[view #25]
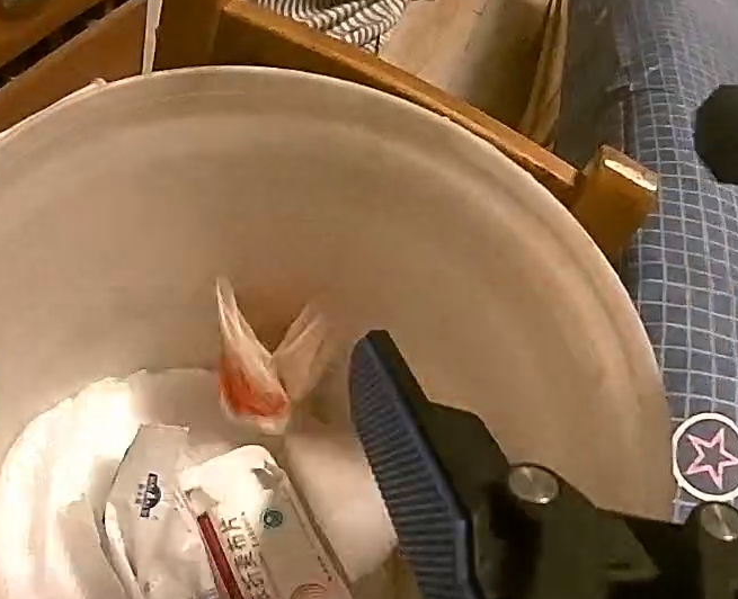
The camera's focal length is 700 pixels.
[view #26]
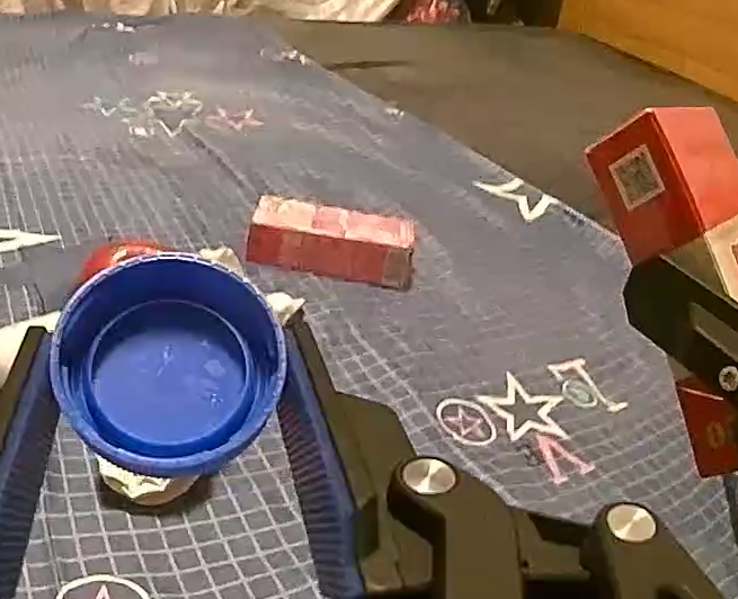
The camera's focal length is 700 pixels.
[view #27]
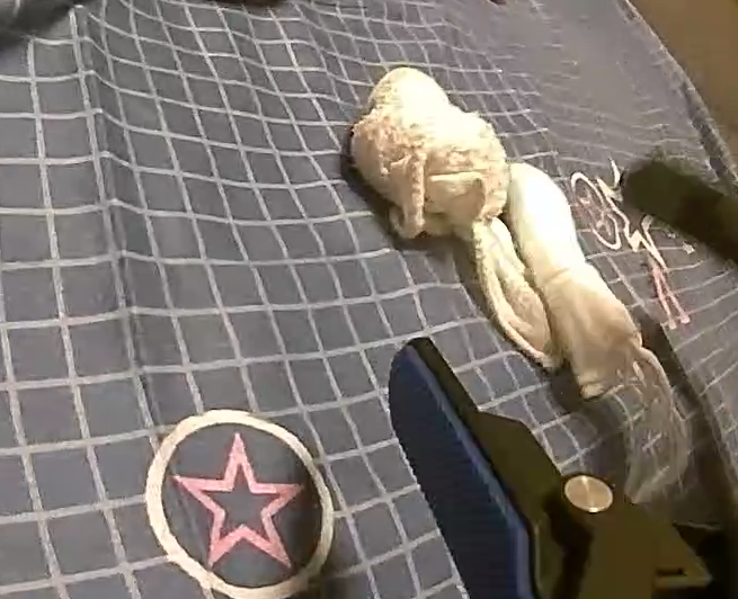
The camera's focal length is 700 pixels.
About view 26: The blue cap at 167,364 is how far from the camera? 11.1 centimeters
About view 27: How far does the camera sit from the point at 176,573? 11.4 centimeters
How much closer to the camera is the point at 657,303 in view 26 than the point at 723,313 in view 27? 18.6 centimeters
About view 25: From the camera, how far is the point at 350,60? 28.9 centimeters
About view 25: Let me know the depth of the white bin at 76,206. 22.3 centimeters
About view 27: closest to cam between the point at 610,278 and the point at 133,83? The point at 133,83
